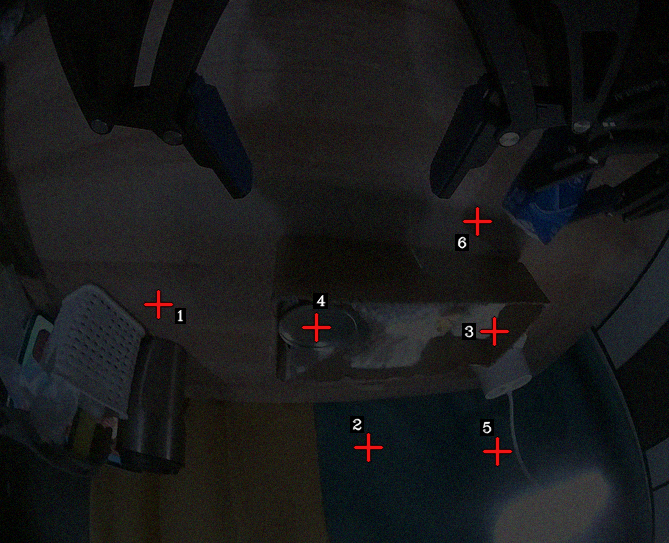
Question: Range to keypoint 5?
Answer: 42 centimetres

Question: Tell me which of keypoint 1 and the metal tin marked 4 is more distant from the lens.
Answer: Keypoint 1

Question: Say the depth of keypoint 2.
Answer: 42 centimetres

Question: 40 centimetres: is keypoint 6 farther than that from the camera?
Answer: No

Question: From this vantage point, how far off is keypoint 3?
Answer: 29 centimetres

